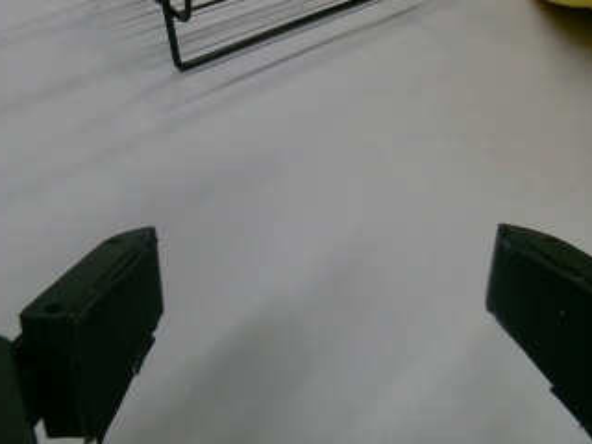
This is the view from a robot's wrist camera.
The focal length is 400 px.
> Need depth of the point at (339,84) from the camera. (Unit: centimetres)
about 23.7 cm
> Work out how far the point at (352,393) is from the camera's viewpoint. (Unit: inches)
about 5.3 in
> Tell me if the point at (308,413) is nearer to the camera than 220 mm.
yes
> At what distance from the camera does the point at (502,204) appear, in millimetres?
about 190 mm
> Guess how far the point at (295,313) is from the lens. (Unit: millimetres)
about 150 mm
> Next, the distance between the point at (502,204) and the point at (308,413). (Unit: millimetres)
about 131 mm
